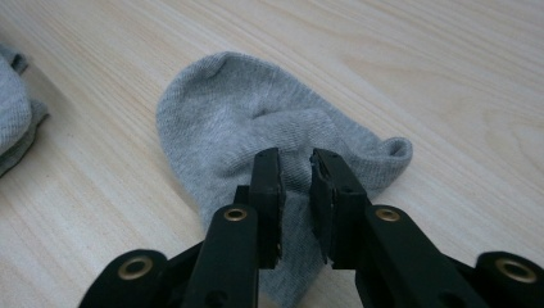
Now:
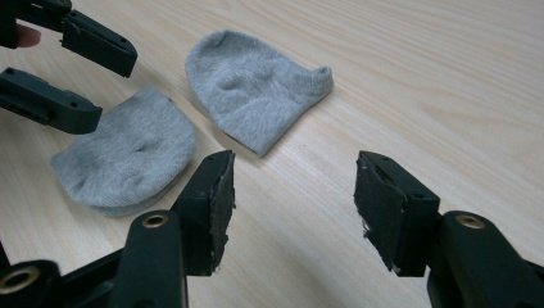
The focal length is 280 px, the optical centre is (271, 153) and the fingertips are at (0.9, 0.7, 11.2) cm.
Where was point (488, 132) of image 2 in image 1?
[415, 87]
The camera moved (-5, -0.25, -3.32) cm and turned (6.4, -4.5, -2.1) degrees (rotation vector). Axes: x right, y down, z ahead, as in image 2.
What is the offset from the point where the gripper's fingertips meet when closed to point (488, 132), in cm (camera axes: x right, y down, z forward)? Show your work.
Same point in image 1: (415, 87)
Lens distortion: small
Without the rotation = (415, 87) rotated by (-6.4, 4.5, 2.1) degrees = (443, 123)
Disparity in x = 443 - 488 = -45 px
Pixels from centre = 443 - 271 = 172 px
Depth = (focal length * move right - pixels from centre * move ahead) / disparity = (280 * (-5) - 172 * (-3.32)) / (-45) = (-1400 - (-571.04)) / (-45) = -828.96 / (-45) = 18.4 cm
Right of the camera = (x - centre x) * depth / focal length = (488 - 271) * 18.4 / 280 = 14.3 cm
Down from the camera = (y - centre y) * depth / focal length = (132 - 153) * 18.4 / 280 = -1.4 cm
From the fingertips = (right, down, depth) - fingertips = (14.3, -1.4, 18.4) - (0.9, 0.7, 11.2) = (13.4, -2.1, 7.2) cm
Would the fingertips close on that exact spot? no
